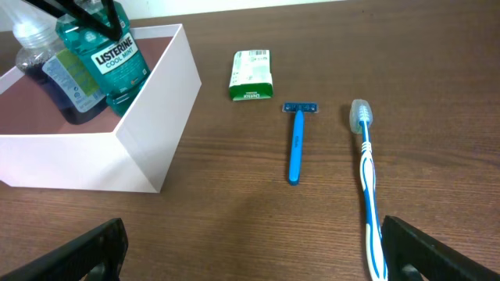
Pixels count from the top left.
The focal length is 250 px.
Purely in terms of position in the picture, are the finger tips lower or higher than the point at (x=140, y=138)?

In the picture, the finger tips appear lower than the point at (x=140, y=138).

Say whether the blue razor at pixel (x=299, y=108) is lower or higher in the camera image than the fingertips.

In the camera image, the blue razor at pixel (x=299, y=108) appears higher than the fingertips.

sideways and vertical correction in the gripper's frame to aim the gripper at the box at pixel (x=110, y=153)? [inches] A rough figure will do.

To center the box at pixel (x=110, y=153) on the tool axis, the gripper moves 5in left and 1in down.

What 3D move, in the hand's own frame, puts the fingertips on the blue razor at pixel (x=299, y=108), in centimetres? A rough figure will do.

The gripper should go 6cm right, 2cm down and 23cm forward.

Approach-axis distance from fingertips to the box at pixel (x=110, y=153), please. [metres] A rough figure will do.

Roughly 0.12m.

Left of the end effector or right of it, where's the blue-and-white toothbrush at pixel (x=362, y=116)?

The blue-and-white toothbrush at pixel (x=362, y=116)? right.

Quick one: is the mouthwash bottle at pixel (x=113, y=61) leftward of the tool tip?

Yes.

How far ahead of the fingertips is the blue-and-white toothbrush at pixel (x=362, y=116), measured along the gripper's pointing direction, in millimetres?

183mm or so.

